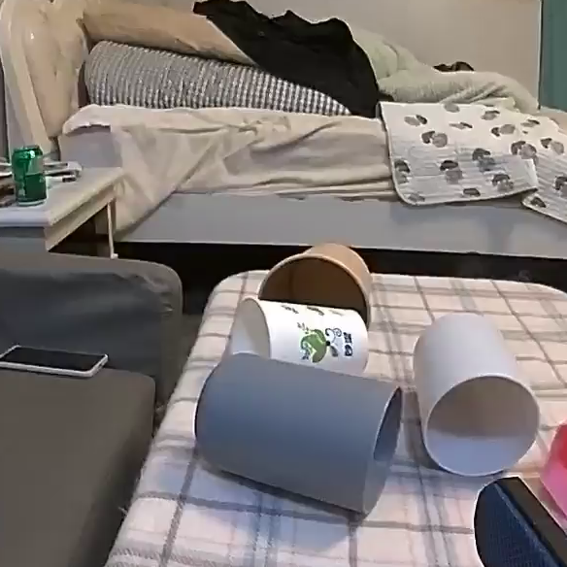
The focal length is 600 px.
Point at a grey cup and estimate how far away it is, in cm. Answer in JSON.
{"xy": [297, 446], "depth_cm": 29.4}
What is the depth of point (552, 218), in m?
1.45
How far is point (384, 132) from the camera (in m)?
1.49
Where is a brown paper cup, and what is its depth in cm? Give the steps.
Pixel: (318, 274)
Edges: (274, 266), (371, 286)
Size in the image = sqrt((371 - 274)^2 + (286 - 266)^2) = 99 px
Actual size ≈ 7.6 cm
Distance = focal length * actual size / size in the image = 600 * 7.6 / 99 = 46.1 cm
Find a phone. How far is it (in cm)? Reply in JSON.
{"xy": [51, 361], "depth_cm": 86.4}
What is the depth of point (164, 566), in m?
0.27
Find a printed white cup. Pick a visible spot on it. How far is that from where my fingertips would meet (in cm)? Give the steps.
Where the fingertips would meet: at (229, 468), depth ≈ 13.1 cm
Printed white cup: at (307, 339), depth ≈ 39.4 cm
Forward = object depth - fingertip depth = 39.4 - 13.1 = 26.3 cm
Right of the fingertips ≈ 5.1 cm
Down from the fingertips ≈ -1.7 cm
Total distance = sqrt(forward^2 + right^2 + down^2) = sqrt(26.3^2 + 5.1^2 + (-1.7)^2) = 26.8 cm
